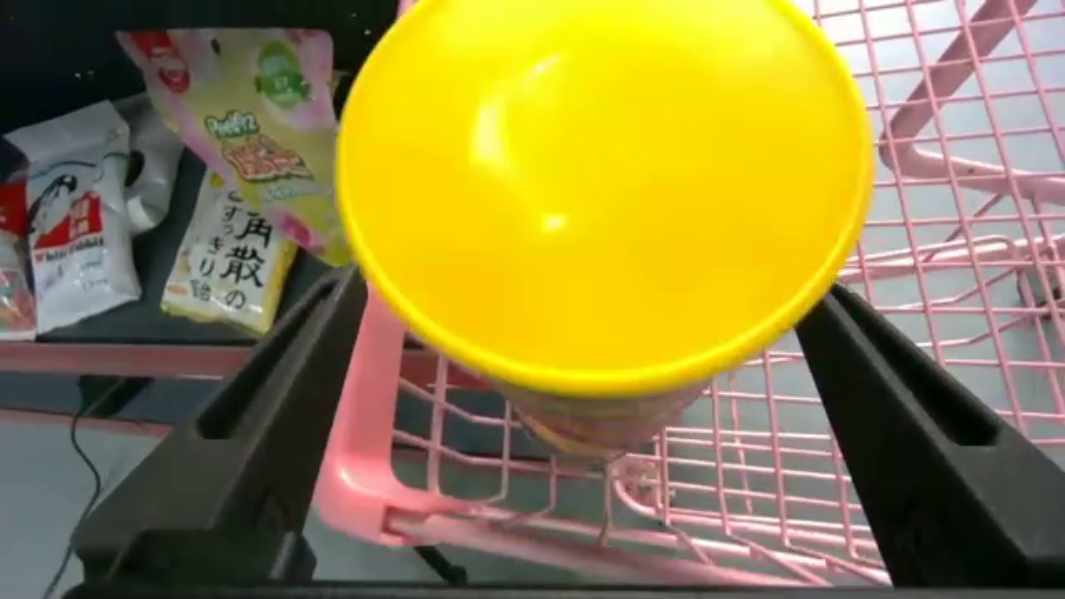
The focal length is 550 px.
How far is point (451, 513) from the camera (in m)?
0.158
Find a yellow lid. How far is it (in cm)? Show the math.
Position in the image: (601, 183)
Opposite edges: (338, 197), (871, 197)
Span in the image = 871 - 338 = 533 px
Real span ≈ 6.4 cm
Depth = focal length · real span / span in the image = 550 · 6.4 / 533 = 6.6 cm
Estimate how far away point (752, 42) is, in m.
0.071
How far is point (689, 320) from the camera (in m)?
0.063
